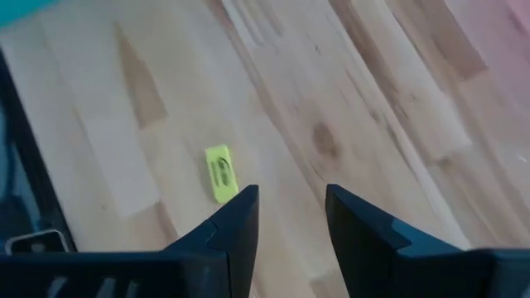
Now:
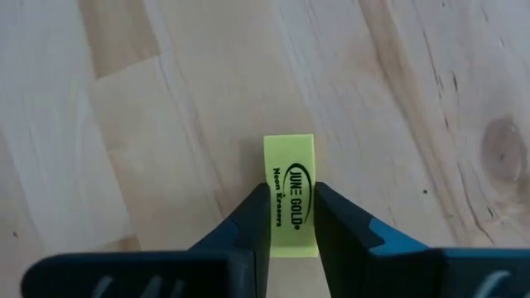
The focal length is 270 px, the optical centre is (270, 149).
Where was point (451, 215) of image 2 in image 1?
[305, 169]
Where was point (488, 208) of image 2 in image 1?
[320, 163]
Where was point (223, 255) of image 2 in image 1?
on the gripper
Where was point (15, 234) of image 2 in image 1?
[103, 207]
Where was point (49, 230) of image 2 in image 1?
[122, 202]
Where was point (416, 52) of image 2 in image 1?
[277, 100]
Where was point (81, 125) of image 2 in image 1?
[135, 151]
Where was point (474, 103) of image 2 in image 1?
[306, 118]
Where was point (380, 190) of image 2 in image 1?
[270, 162]
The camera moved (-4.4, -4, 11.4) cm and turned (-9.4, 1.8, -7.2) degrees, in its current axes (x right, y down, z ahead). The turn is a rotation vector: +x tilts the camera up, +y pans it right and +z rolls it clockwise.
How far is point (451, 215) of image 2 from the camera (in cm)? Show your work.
In image 1: (305, 169)
Lens distortion: small
Corrected for the turn = (305, 169) rotated by (9.4, -1.8, 7.2) degrees = (296, 128)
Disparity in x = 296 - 451 = -155 px
Pixels from centre = 296 - 270 = 26 px
Depth = (focal length * move right - pixels from centre * move ahead) / disparity = (270 * (-4.4) - 26 * 11.4) / (-155) = (-1188 - 296.4) / (-155) = -1484.4 / (-155) = 9.6 cm
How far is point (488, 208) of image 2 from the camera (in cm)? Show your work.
In image 1: (320, 163)
Lens distortion: small
Corrected for the turn = (320, 163) rotated by (9.4, -1.8, 7.2) degrees = (312, 124)
Disparity in x = 312 - 488 = -176 px
Pixels from centre = 312 - 270 = 42 px
Depth = (focal length * move right - pixels from centre * move ahead) / disparity = (270 * (-4.4) - 42 * 11.4) / (-176) = (-1188 - 478.8) / (-176) = -1666.8 / (-176) = 9.5 cm
